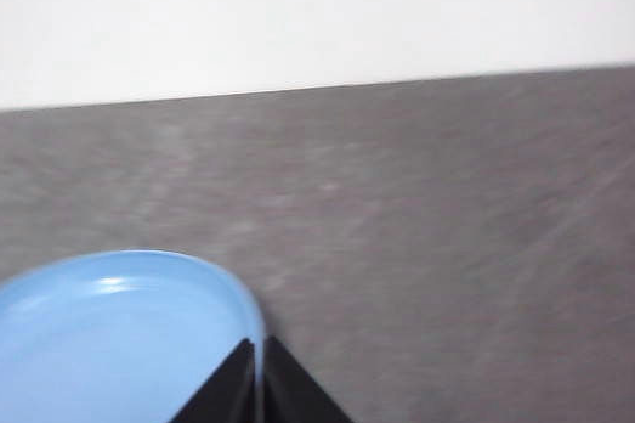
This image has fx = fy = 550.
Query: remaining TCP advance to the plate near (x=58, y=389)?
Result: About 5.8 in, forward only.
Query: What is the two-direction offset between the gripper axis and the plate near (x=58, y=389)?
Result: It's 4.3 in to the left and 4.9 in down in the gripper's frame.
